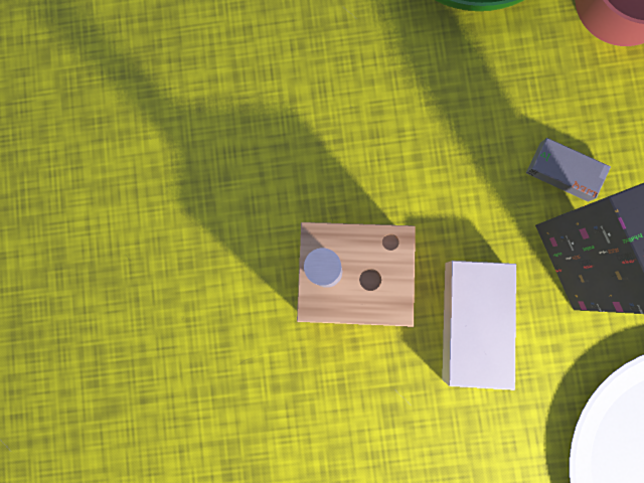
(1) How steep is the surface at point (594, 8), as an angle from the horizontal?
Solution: approx. 89°
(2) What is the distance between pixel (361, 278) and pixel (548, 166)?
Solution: approx. 17 centimetres
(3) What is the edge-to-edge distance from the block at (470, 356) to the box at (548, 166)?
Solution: approx. 7 centimetres
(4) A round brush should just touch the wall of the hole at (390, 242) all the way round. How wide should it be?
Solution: approx. 1 centimetre
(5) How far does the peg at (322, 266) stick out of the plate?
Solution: approx. 6 centimetres
